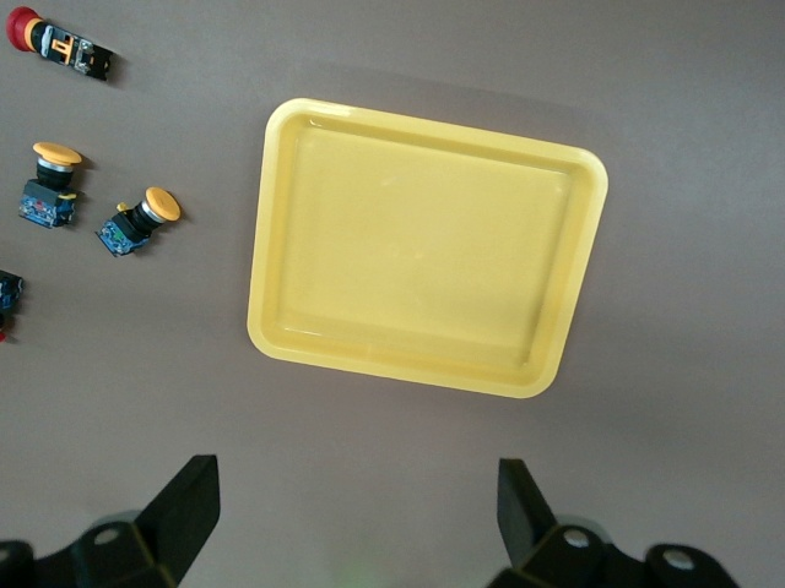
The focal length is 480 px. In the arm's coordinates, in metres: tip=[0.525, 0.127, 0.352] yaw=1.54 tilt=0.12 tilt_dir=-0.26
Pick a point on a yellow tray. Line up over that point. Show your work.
Yellow tray: at (421, 250)
Spot straight below the gripper: (391, 275)
Gap right in the picture ≈ 0.033 m
Gap up in the picture ≈ 0.026 m
Picture right, in the arm's axes = (cos(yaw), sin(yaw)) = (cos(1.54), sin(1.54)) = (0.031, 1.000)
Picture up, in the arm's axes = (-sin(yaw), cos(yaw)) = (-1.000, 0.031)
Move = gap right × picture right + gap up × picture up = 0.033 × (0.031, 1.000) + 0.026 × (-1.000, 0.031) = (-0.025, 0.034) m
New position = tip + move = (0.525, 0.127) + (-0.025, 0.034) = (0.500, 0.161) m
Distance to move = √((-0.025)² + 0.034²) = 0.042 m
Lined up to begin with (within 0.02 m)? 0.042 ≥ 0.02, so no
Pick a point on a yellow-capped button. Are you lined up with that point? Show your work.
Yellow-capped button: at (162, 202)
Spot straight below the gripper: (391, 275)
Gap right in the picture ≈ -0.228 m
Gap up in the picture ≈ 0.080 m
Picture right, in the arm's axes = (cos(yaw), sin(yaw)) = (cos(1.54), sin(1.54)) = (0.031, 1.000)
Picture up, in the arm's axes = (-sin(yaw), cos(yaw)) = (-1.000, 0.031)
Move = gap right × picture right + gap up × picture up = -0.228 × (0.031, 1.000) + 0.080 × (-1.000, 0.031) = (-0.087, -0.226) m
New position = tip + move = (0.525, 0.127) + (-0.087, -0.226) = (0.438, -0.099) m
Distance to move = √((-0.087)² + (-0.226)²) = 0.242 m
Lined up (within 0.02 m)? 0.242 ≥ 0.02, so no
